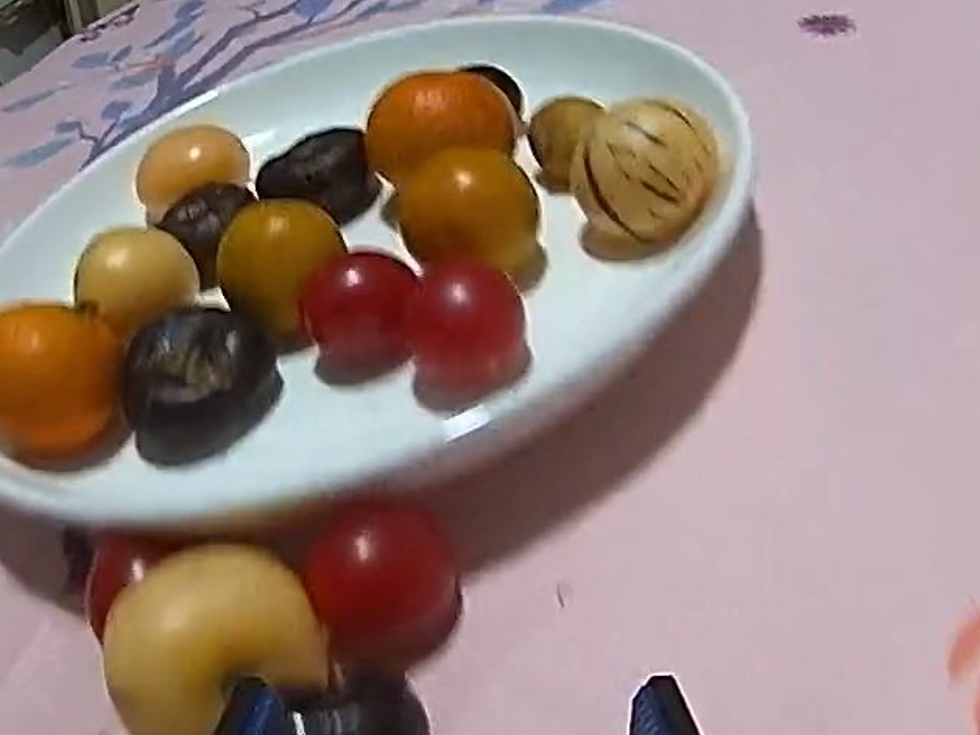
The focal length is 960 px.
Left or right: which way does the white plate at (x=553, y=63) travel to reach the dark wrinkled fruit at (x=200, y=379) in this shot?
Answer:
left
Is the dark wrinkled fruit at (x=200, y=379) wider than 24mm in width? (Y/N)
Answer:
Y
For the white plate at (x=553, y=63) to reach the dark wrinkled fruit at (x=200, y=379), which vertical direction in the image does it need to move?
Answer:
down
